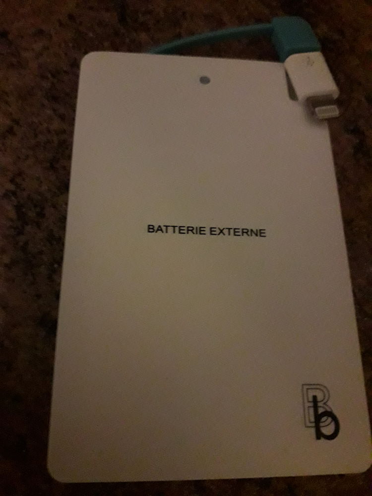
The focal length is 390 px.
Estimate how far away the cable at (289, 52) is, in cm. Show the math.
Edges: (158, 47), (338, 117)
Physical span ≈ 5.4 cm
Apparent span = √((338 − 158)² + (117 − 47)²) = 193 px
Depth = focal length × physical span / apparent span = 390 × 5.4 / 193 = 10.9 cm
